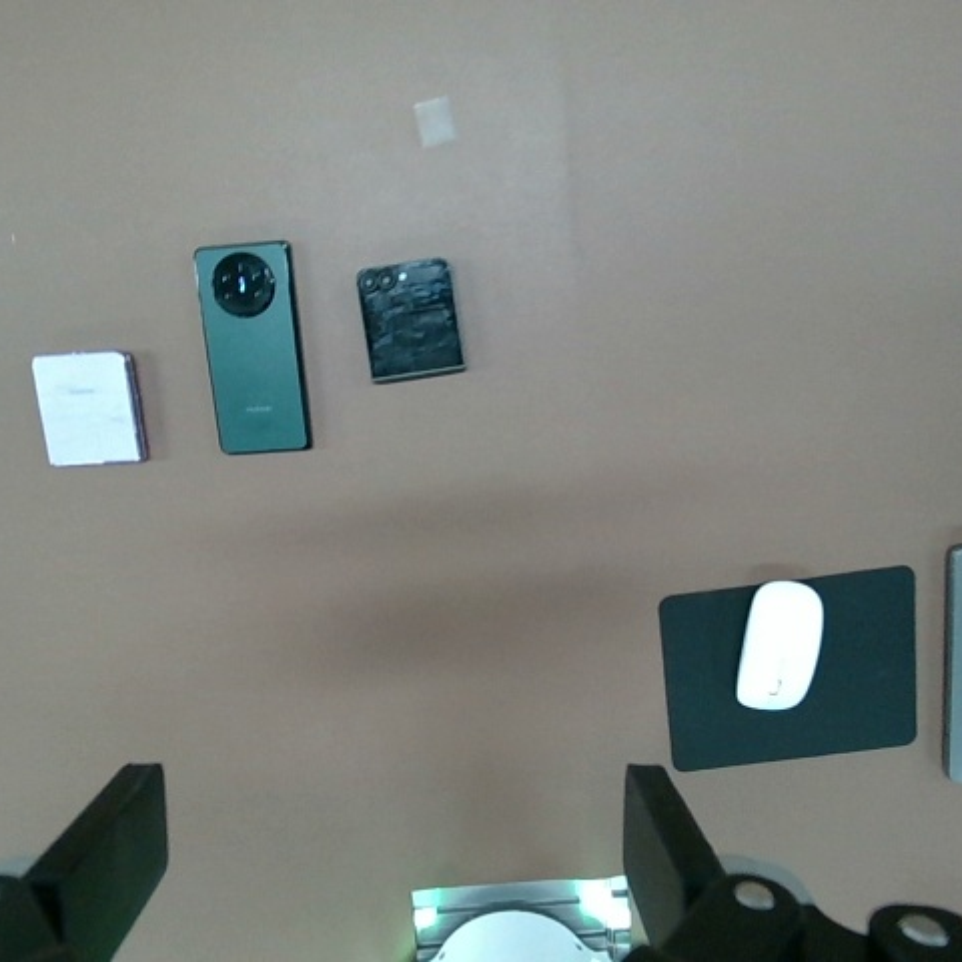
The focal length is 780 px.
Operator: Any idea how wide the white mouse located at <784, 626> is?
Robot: 6.0 cm.
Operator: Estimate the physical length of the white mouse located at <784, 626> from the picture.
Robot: 10.8 cm.
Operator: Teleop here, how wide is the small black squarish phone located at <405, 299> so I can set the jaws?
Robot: 6.9 cm.
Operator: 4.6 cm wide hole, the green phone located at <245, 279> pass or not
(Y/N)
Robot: N.
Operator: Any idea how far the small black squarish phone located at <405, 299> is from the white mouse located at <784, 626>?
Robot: 39.1 cm.
